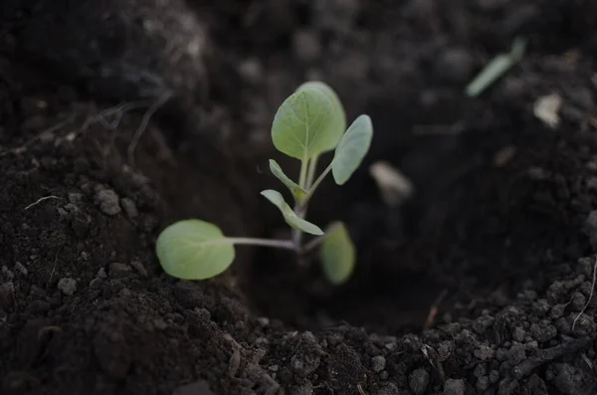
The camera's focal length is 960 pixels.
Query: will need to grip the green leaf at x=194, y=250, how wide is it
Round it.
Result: 3 centimeters
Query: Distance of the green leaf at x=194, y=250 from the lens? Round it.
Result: 32 centimeters
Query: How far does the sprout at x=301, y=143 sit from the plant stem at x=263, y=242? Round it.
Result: 4 centimeters
